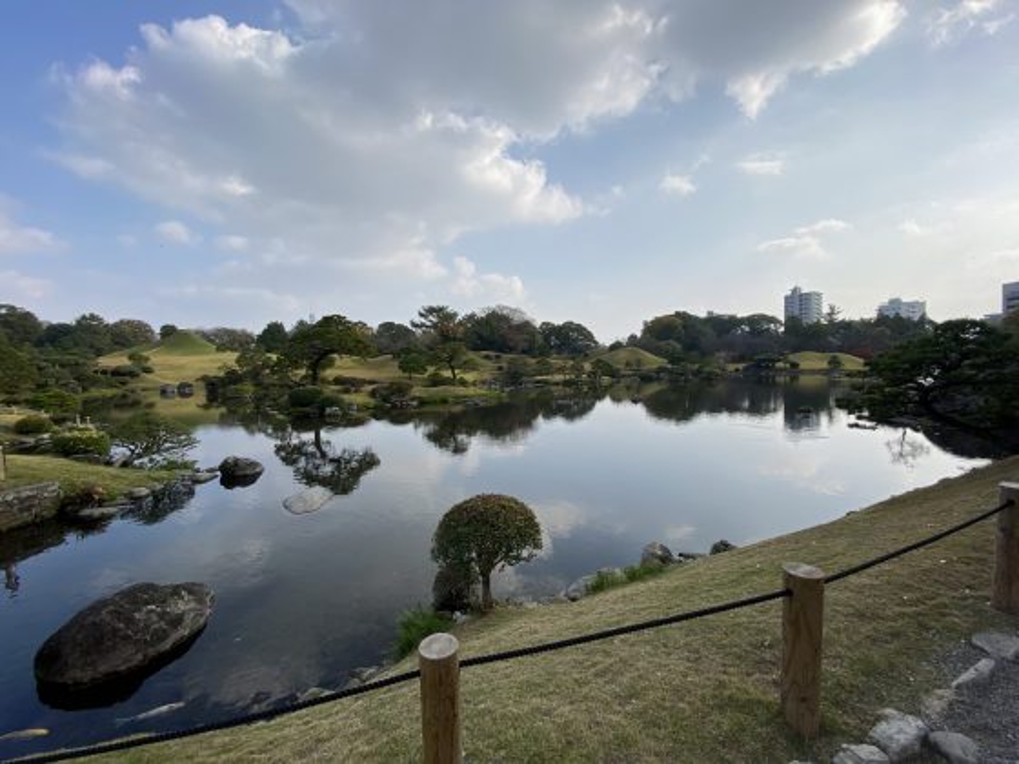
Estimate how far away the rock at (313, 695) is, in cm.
562.1
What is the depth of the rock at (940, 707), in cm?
310.0
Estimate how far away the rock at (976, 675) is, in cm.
331.4
